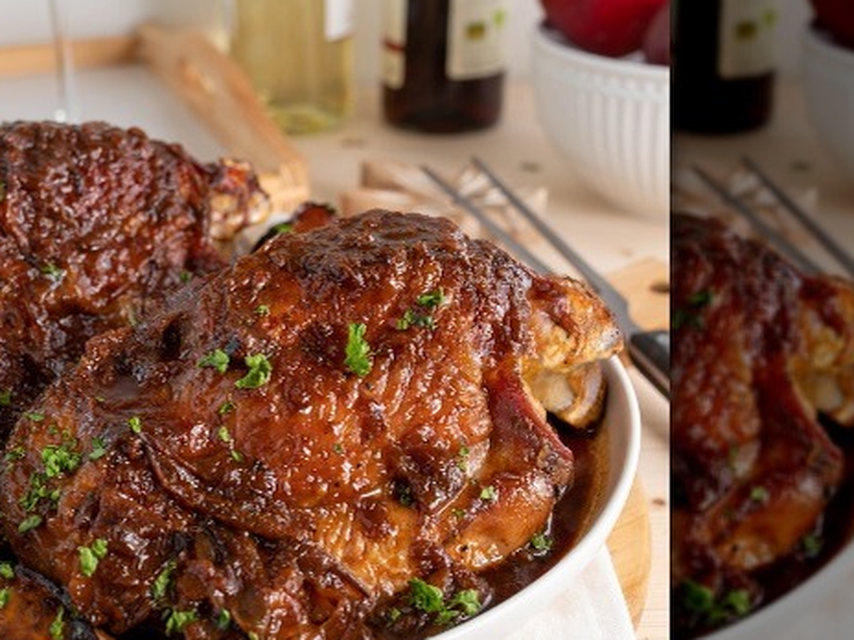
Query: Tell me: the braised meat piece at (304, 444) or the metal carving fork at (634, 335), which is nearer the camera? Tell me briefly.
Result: The braised meat piece, I think.
